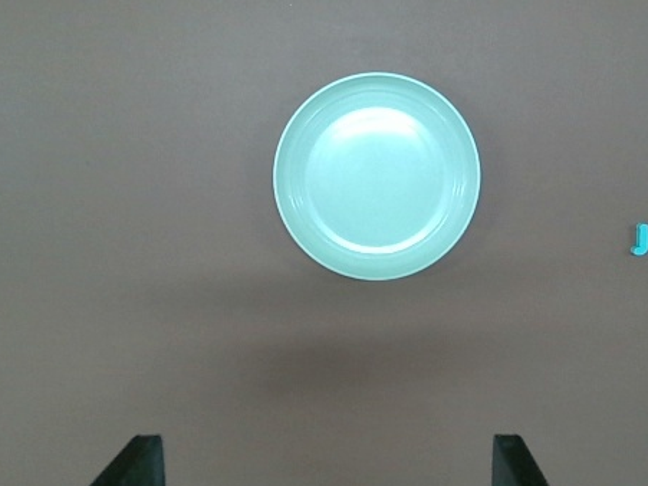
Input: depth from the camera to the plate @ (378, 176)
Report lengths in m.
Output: 0.552
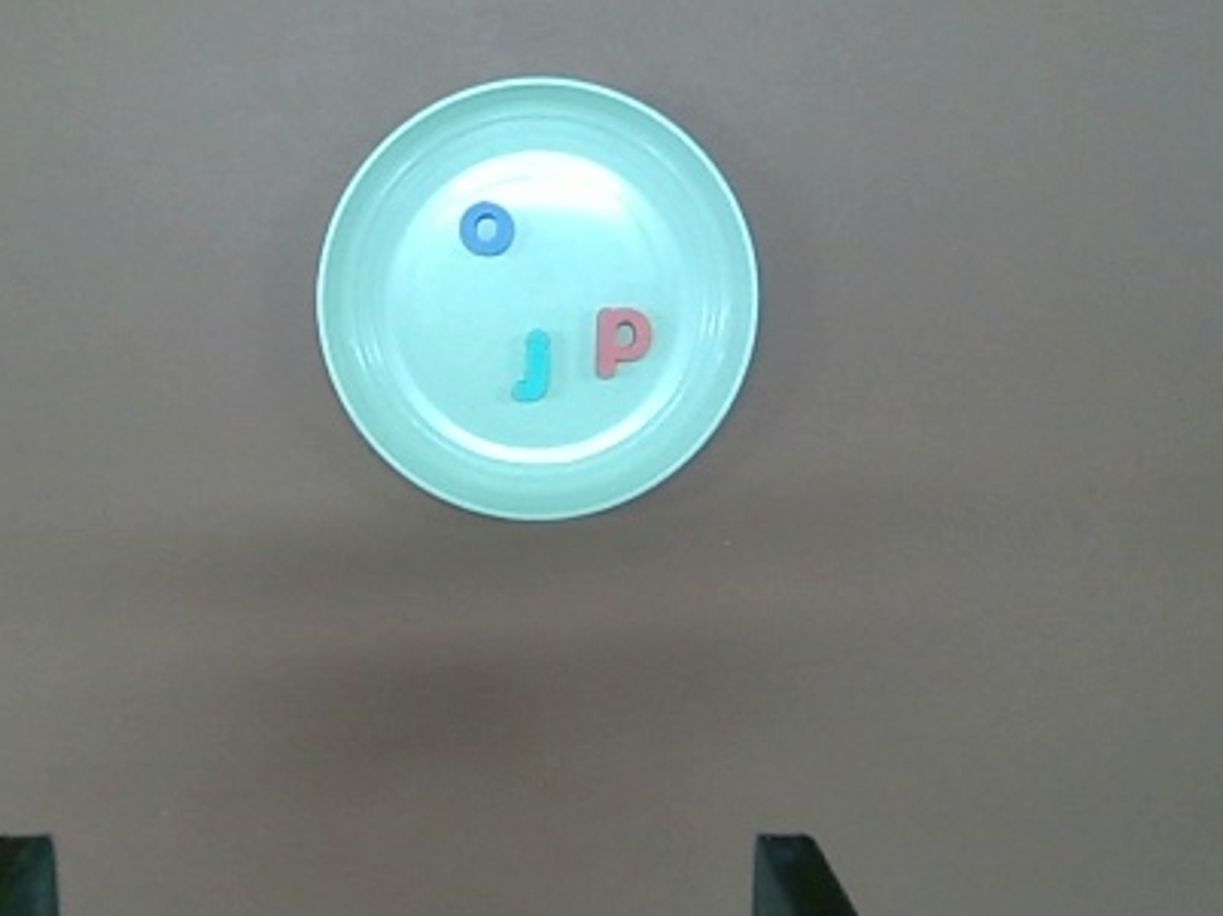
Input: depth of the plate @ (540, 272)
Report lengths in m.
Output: 0.547
